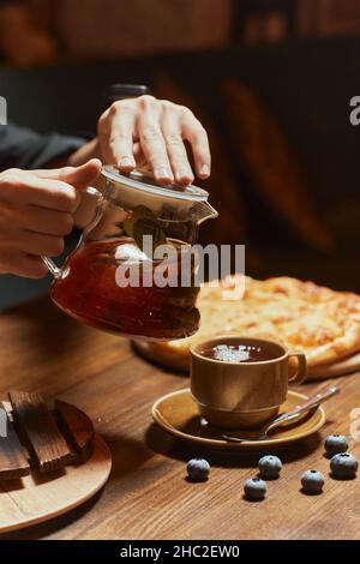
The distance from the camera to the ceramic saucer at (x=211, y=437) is 128 centimeters.
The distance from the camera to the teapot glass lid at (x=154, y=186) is 122 centimeters.
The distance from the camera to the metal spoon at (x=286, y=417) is 130 centimeters.
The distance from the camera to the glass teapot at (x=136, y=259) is 123 centimeters.
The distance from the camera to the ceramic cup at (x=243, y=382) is 127 centimeters.
